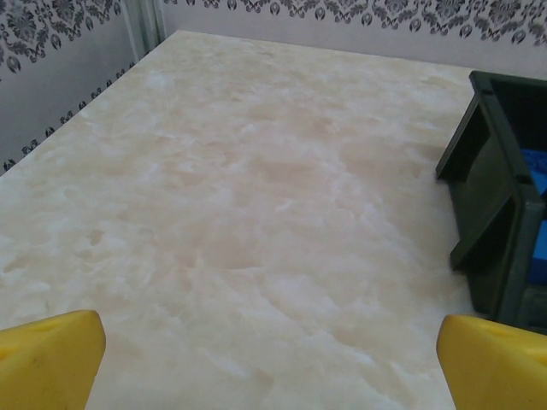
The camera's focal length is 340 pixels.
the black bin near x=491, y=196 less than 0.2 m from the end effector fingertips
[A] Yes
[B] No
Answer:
[A] Yes
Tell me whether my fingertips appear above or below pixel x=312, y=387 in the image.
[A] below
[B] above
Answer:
[B] above
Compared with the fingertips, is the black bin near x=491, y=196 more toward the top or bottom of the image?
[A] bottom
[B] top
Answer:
[B] top
